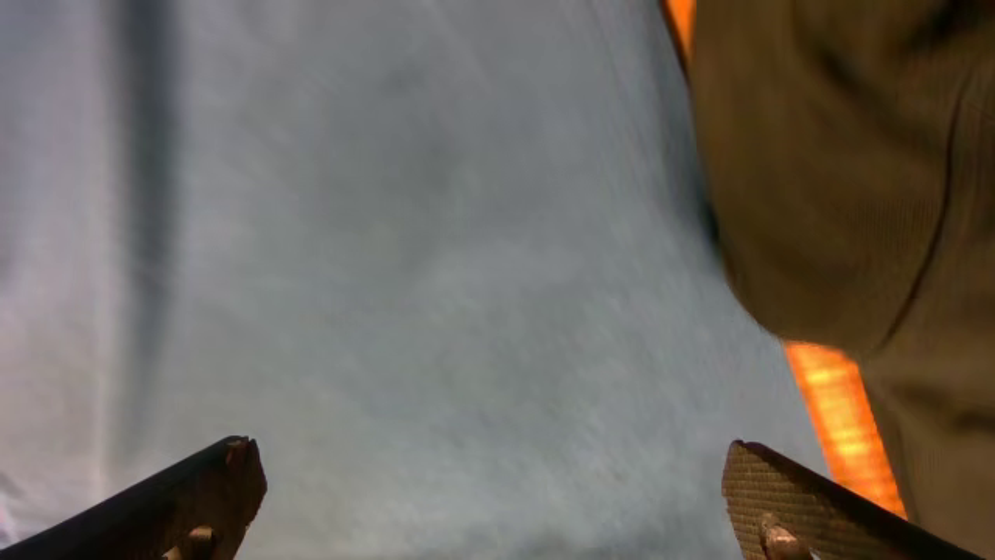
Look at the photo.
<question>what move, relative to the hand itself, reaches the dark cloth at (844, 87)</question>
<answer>right 0.080 metres / up 0.063 metres / forward 0.051 metres</answer>
